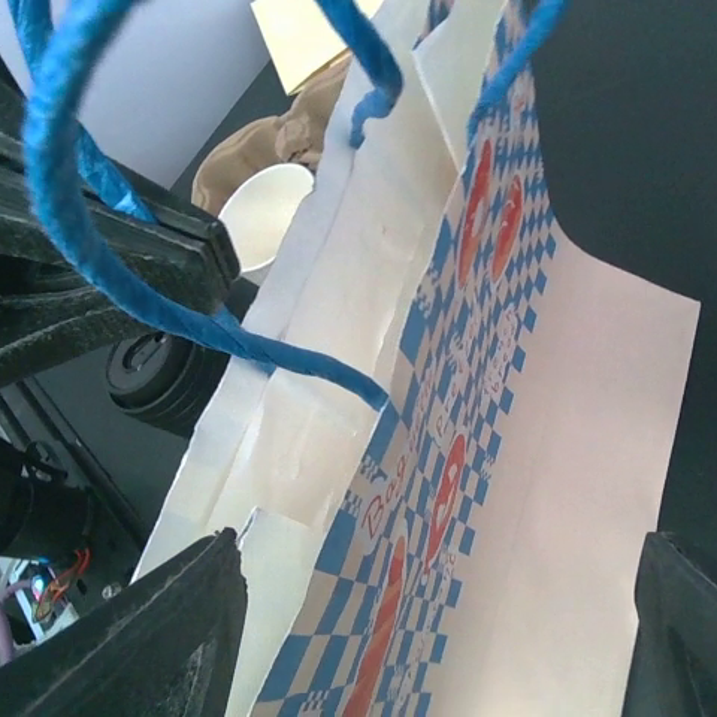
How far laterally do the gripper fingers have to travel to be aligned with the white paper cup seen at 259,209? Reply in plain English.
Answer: Lining my fingers up with the white paper cup seen at 259,209 takes a sideways move of 12.9 centimetres left.
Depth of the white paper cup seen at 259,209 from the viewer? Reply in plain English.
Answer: By my estimate, the white paper cup seen at 259,209 is 42.4 centimetres from the camera.
